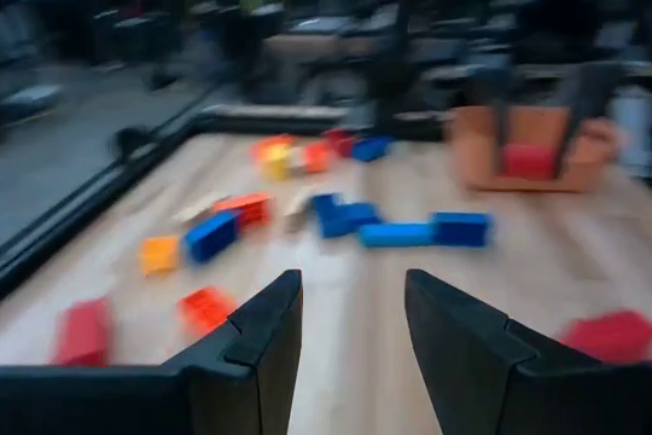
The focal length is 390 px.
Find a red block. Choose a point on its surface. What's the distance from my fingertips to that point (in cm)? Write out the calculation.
Where the fingertips would meet: at (352, 289), depth ≈ 11.0 cm
Red block: at (86, 319), depth ≈ 30.8 cm
Forward = object depth − fingertip depth = 30.8 − 11.0 = 19.8 cm
Right of the fingertips ≈ -19.3 cm
Down from the fingertips ≈ 5.9 cm
Distance = √(forward² + right² + down²) = √(19.8² + (-19.3)² + 5.9²) = 28.3 cm
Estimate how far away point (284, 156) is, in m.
0.580
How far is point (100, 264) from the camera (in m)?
0.415
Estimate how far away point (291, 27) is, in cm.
223.3
